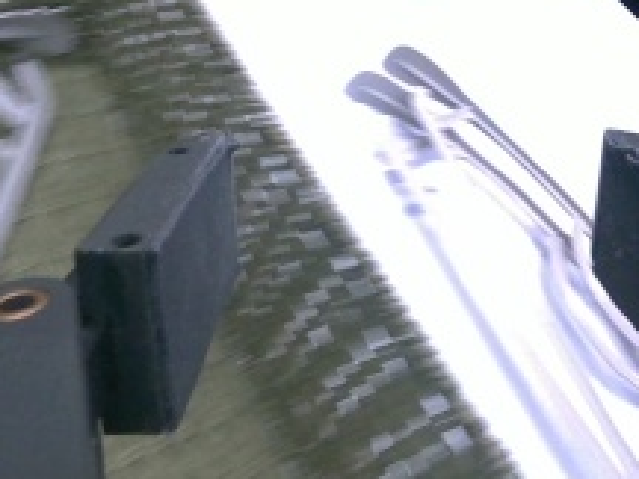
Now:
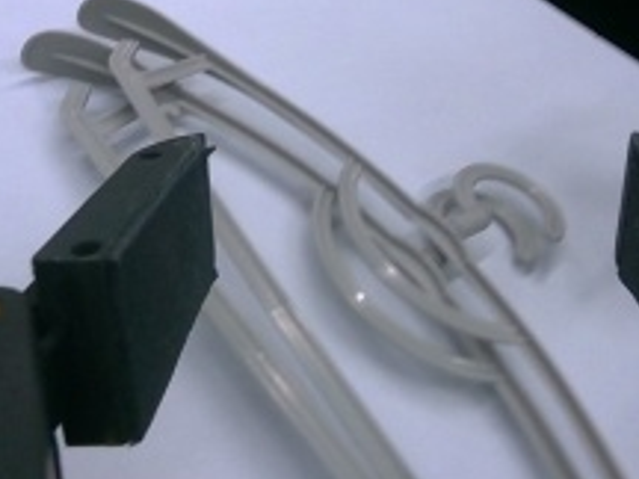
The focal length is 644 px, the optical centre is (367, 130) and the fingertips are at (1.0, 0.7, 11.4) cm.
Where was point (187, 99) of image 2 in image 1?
[461, 143]
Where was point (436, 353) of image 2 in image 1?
[633, 377]
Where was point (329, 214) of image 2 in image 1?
[564, 258]
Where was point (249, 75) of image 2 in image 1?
[501, 130]
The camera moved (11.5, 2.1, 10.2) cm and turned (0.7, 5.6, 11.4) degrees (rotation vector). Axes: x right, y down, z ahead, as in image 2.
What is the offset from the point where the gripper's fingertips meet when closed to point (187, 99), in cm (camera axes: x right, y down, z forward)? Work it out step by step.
Match in image 1: (461, 143)
Lens distortion: small
Without the rotation = (461, 143) rotated by (-0.7, -5.6, -11.4) degrees = (399, 138)
Parallax in x = 399 - 187 = 212 px
Pixels from centre = 399 - 367 = 32 px
Depth = (focal length * move right - pixels from centre * move ahead) / parallax = (644 * 11.5 - 32 * 10.2) / 212 = (7406 - 326.4) / 212 = 7079.6 / 212 = 33.4 cm
Right of the camera = (x - centre x) * depth / focal length = (187 - 367) * 33.4 / 644 = -9.3 cm
Down from the camera = (y - centre y) * depth / focal length = (99 - 130) * 33.4 / 644 = -1.6 cm
From the fingertips = (right, down, depth) - fingertips = (-9.3, -1.6, 33.4) - (1.0, 0.7, 11.4) = (-10.3, -2.3, 22.0) cm
Would the fingertips close on that exact spot? no
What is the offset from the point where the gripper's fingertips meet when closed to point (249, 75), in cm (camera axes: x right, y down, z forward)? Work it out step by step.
Match in image 1: (501, 130)
Lens distortion: small
Without the rotation = (501, 130) rotated by (-0.7, -5.6, -11.4) degrees = (435, 118)
Parallax in x = 435 - 249 = 186 px
Pixels from centre = 435 - 367 = 68 px
Depth = (focal length * move right - pixels from centre * move ahead) / parallax = (644 * 11.5 - 68 * 10.2) / 186 = (7406 - 693.6) / 186 = 6712.4 / 186 = 36.1 cm
Right of the camera = (x - centre x) * depth / focal length = (249 - 367) * 36.1 / 644 = -6.6 cm
Down from the camera = (y - centre y) * depth / focal length = (75 - 130) * 36.1 / 644 = -3.1 cm
From the fingertips = (right, down, depth) - fingertips = (-6.6, -3.1, 36.1) - (1.0, 0.7, 11.4) = (-7.6, -3.8, 24.7) cm
Would the fingertips close on that exact spot? no
